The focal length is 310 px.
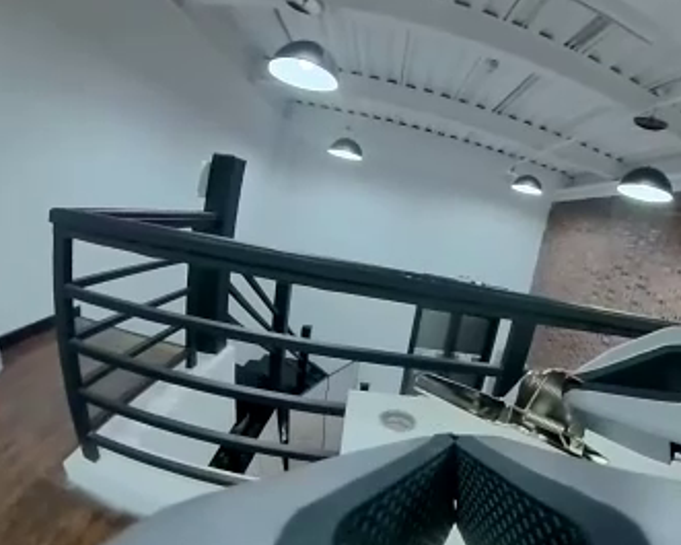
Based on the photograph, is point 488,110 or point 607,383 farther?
point 488,110

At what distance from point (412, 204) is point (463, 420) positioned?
233.67 inches

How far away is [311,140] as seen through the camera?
6170 mm

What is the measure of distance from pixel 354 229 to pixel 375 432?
19.482 feet

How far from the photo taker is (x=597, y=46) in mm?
1709

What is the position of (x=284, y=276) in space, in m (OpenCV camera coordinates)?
(-0.137, 0.010, 0.806)

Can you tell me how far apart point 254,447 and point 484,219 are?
20.369ft

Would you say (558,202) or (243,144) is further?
(558,202)

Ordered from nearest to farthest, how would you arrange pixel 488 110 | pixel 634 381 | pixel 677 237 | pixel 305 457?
pixel 634 381 < pixel 305 457 < pixel 677 237 < pixel 488 110

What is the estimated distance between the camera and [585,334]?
13.019 ft

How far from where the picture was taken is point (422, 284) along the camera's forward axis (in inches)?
29.35

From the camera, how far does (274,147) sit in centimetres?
581.3

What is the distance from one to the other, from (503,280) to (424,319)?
2002 mm

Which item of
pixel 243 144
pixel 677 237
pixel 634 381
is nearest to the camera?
pixel 634 381

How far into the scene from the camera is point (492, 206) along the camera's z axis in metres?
5.89

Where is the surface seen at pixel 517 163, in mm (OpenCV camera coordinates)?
(3461, -2344, 5474)

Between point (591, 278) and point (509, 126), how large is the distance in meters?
2.92

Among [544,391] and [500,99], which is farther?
[500,99]

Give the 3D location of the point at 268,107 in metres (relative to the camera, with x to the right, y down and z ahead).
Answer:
(-1.302, -2.669, 5.093)

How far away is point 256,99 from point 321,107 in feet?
5.83

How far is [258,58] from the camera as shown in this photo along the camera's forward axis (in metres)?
4.22

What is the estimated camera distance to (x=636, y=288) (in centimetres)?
296.7

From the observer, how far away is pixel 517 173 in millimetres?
5712
